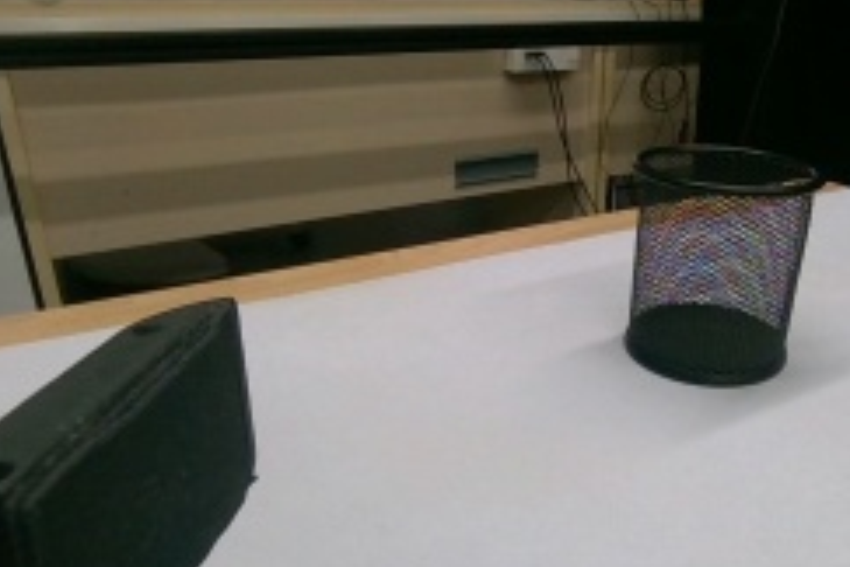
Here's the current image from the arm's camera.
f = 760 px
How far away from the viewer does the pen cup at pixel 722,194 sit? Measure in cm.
33 cm

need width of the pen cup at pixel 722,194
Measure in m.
0.08 m

